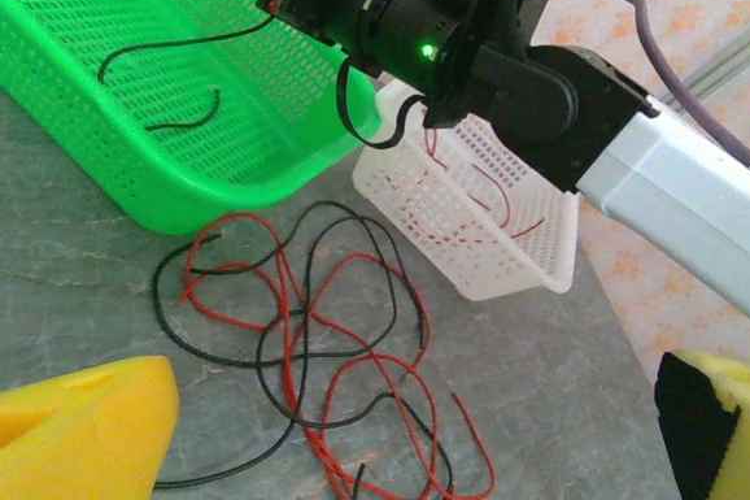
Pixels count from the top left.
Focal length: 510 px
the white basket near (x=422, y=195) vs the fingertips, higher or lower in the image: higher
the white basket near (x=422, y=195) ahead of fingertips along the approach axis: 37.0 centimetres
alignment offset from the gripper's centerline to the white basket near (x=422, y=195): 0.6 centimetres to the right and 14.7 centimetres down
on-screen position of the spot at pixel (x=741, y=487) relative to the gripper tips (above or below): below
